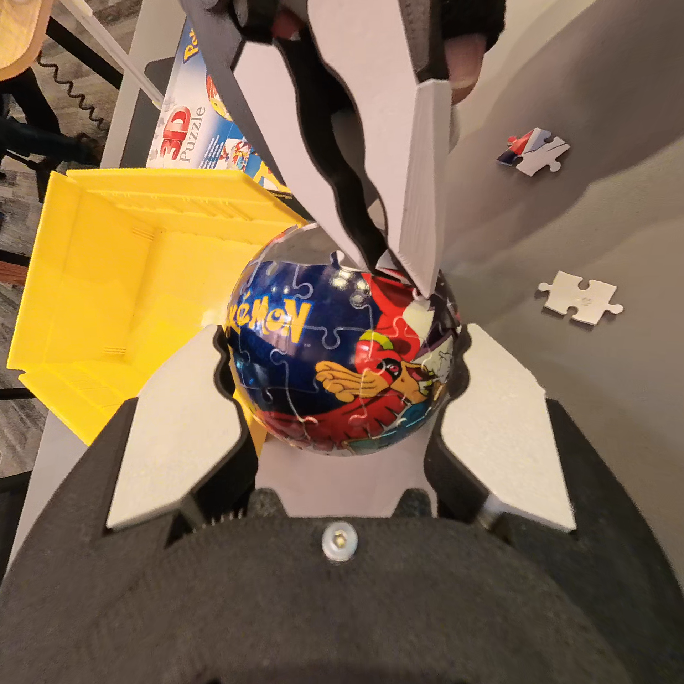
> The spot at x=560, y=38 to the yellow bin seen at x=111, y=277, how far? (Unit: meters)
approximately 0.480 m
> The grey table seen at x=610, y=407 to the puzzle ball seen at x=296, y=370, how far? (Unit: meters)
approximately 0.184 m
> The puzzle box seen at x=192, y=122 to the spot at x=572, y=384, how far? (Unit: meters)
approximately 0.380 m
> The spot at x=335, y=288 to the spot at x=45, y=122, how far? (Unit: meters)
approximately 2.619 m
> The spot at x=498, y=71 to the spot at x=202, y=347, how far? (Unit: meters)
approximately 0.278 m
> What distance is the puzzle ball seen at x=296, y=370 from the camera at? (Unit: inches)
approximately 4.4 in
